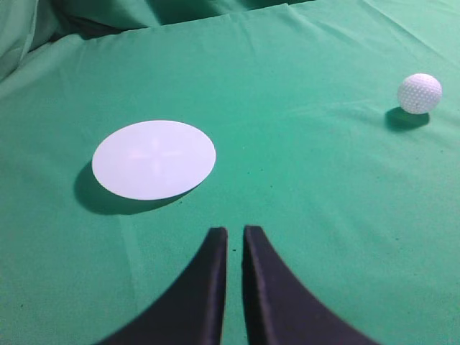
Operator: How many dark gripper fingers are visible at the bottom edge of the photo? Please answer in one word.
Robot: Two
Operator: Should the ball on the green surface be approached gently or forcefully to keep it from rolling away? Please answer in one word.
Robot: Gently
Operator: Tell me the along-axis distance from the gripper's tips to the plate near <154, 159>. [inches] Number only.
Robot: 8.7
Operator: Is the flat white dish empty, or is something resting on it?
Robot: The flat white dish is empty.
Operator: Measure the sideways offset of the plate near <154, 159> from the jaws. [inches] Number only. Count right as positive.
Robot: -3.0
